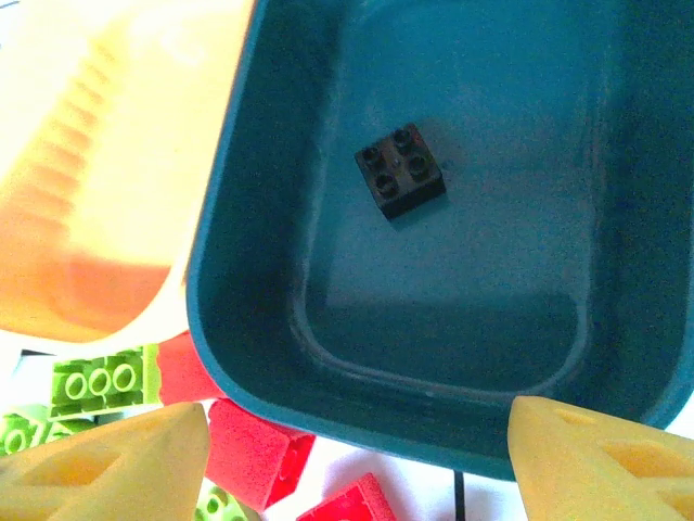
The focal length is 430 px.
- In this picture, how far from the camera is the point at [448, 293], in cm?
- The point at [448, 293] sits about 19 centimetres away.
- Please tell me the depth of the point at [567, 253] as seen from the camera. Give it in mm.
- 180 millimetres or so.
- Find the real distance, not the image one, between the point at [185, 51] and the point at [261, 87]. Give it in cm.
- Close to 14 centimetres.
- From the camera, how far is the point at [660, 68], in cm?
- Around 15 centimetres.
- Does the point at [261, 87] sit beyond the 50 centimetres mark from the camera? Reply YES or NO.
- NO
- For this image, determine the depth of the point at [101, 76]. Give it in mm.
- I'd estimate 287 millimetres.
